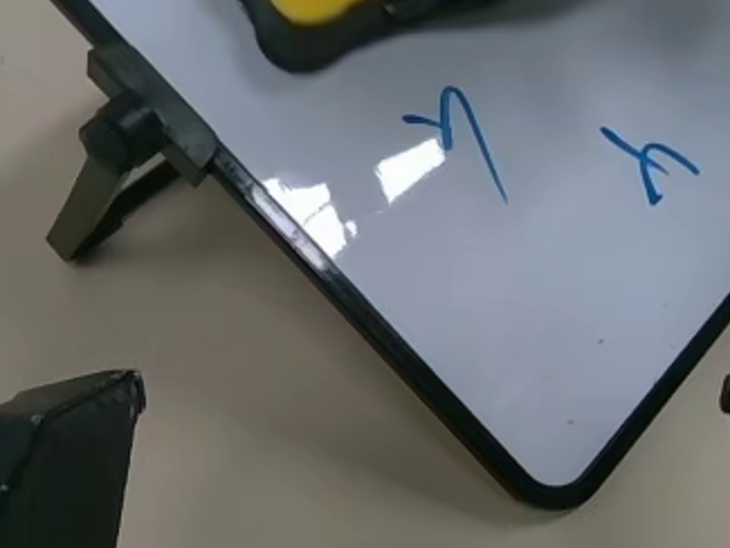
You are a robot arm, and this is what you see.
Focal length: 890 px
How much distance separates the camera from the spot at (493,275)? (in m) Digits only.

0.198

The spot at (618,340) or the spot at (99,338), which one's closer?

spot at (618,340)

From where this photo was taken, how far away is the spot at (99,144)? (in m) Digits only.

0.181

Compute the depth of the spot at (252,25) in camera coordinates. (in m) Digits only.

0.200

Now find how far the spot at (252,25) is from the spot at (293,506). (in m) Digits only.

0.109

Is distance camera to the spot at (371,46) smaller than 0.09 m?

No.

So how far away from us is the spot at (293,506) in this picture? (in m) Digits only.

0.202

